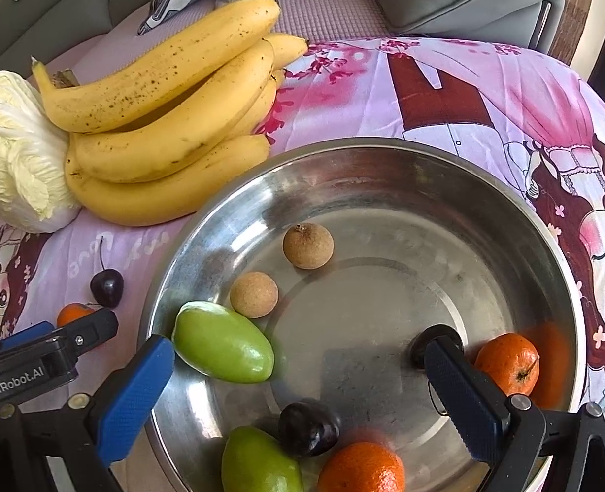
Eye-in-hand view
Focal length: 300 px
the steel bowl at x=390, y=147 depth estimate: 16 cm
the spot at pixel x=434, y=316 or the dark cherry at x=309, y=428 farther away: the spot at pixel x=434, y=316
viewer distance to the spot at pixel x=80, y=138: 17 cm
